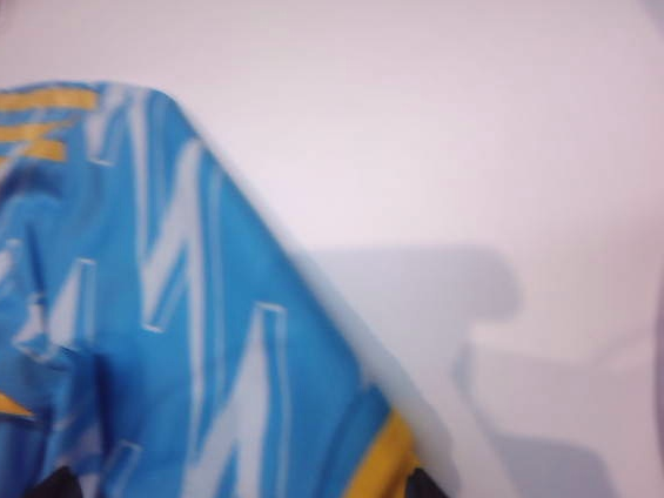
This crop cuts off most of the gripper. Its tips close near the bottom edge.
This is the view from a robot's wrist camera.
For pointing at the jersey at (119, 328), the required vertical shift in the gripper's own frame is down.
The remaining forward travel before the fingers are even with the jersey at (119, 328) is 131 millimetres.
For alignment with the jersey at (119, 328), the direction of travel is left.
